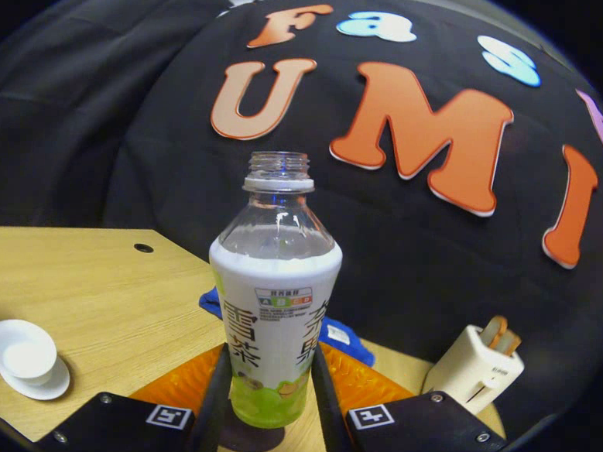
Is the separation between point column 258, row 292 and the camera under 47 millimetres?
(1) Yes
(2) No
2

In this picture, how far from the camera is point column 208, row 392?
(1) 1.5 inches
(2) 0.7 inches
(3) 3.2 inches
3

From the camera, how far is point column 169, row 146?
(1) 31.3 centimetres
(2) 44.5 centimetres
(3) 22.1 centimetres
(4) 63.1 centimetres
4

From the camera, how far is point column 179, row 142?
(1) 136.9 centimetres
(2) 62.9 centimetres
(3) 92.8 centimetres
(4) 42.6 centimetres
2

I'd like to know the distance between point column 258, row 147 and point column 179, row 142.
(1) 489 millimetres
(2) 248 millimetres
2

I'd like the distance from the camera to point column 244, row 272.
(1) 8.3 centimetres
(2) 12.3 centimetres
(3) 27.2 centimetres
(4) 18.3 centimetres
1

